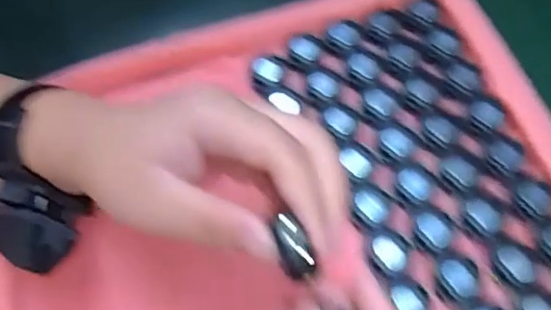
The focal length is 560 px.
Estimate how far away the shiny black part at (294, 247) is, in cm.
21.6
